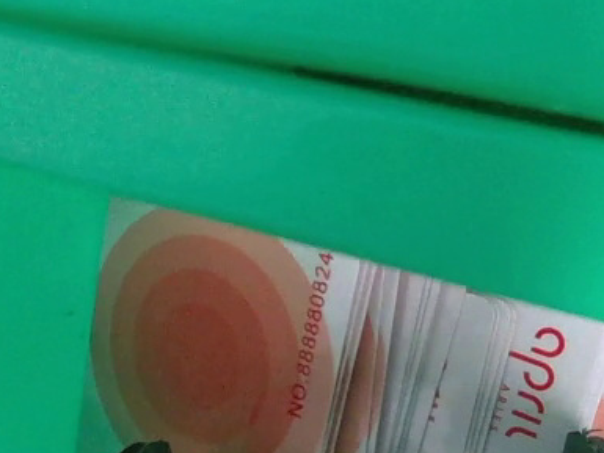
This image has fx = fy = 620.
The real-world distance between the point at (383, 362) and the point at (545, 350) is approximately 1.1 in.
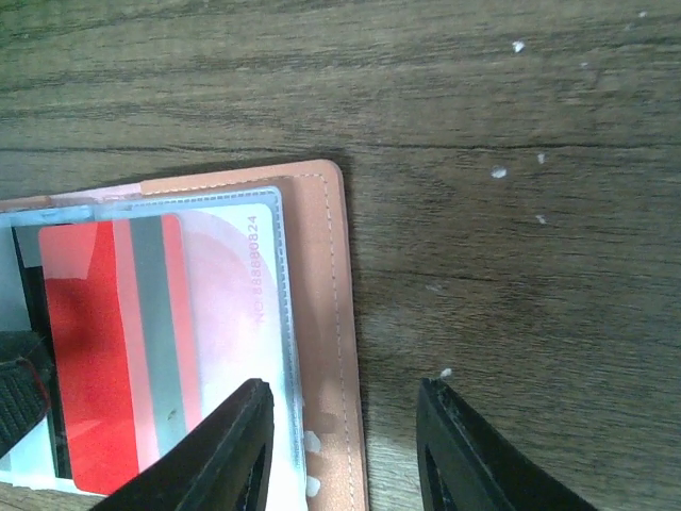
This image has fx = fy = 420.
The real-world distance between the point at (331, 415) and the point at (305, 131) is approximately 3.0 in.
